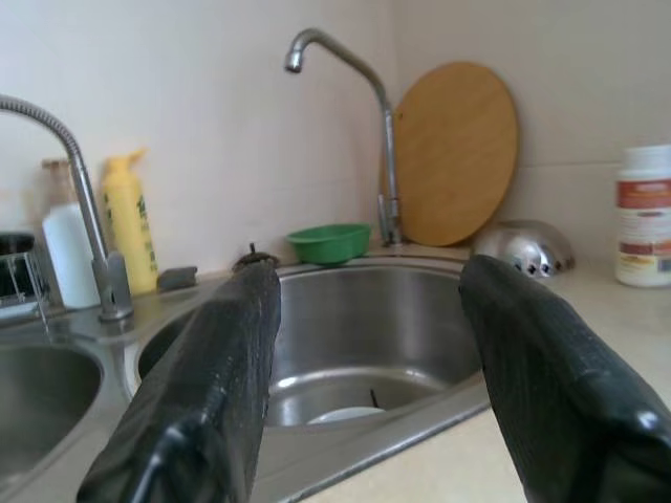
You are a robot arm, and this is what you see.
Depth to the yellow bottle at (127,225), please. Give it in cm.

56 cm or so.

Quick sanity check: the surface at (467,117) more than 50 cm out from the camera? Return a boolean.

true

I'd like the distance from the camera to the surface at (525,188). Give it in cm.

It's 59 cm away.

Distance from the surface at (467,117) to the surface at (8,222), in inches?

Just about 25 in.

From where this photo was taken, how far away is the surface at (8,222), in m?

About 0.54 m.

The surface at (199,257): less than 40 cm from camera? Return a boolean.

false

